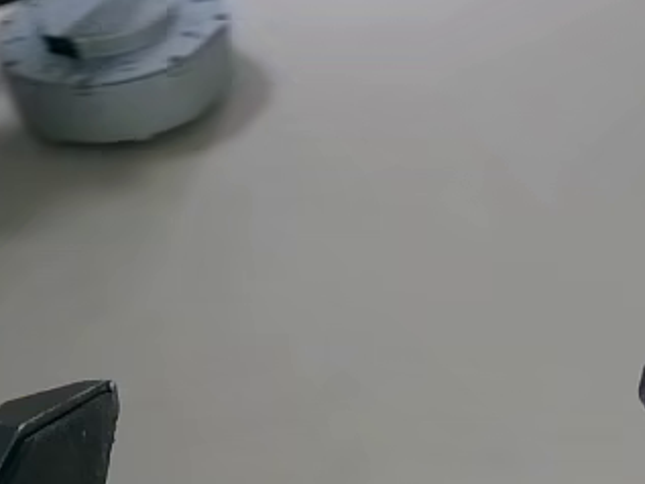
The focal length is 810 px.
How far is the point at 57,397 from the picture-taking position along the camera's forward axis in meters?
0.089

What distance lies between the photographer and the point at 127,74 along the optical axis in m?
0.293

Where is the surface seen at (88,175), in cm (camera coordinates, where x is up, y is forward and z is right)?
(2.5, 30.4, -8.9)

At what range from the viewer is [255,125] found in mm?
326

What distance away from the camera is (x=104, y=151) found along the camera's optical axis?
1.040 ft

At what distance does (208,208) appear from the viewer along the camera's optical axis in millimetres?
285

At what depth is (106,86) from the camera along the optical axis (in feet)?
0.953

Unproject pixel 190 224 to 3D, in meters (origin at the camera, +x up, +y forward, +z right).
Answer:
(0.006, 0.278, -0.046)

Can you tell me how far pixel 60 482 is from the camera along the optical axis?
7.9 centimetres

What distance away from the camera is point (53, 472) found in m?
0.077

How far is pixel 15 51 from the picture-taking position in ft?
1.005

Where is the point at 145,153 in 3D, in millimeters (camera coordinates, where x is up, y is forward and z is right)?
(34, 315, -69)
